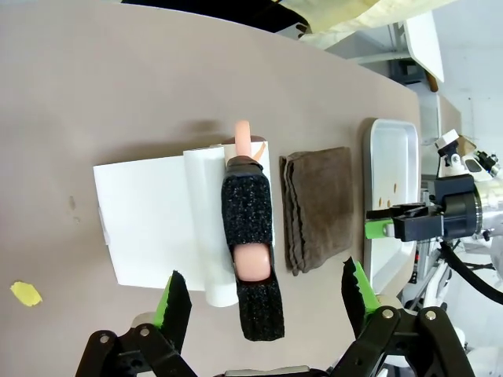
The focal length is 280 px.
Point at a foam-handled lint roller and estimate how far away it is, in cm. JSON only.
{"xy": [247, 207], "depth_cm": 11.3}
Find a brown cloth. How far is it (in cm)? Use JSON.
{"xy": [317, 180], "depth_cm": 38.6}
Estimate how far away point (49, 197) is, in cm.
17.7
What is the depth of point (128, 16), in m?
0.197
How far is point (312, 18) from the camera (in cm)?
36.3
